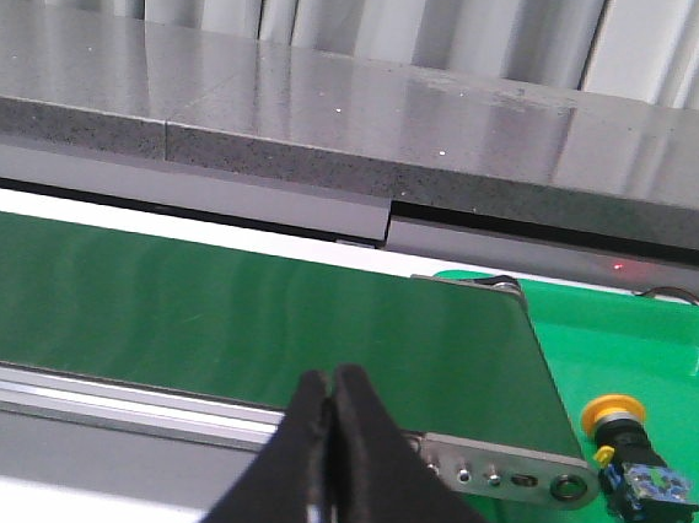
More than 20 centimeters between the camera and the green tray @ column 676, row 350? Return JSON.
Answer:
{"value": true}
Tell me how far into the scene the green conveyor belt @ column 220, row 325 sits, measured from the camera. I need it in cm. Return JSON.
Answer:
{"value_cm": 32.7}
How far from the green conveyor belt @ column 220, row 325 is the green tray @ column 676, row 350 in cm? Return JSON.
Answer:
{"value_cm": 38.7}
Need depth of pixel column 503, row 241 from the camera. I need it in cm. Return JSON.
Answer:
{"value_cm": 59.1}
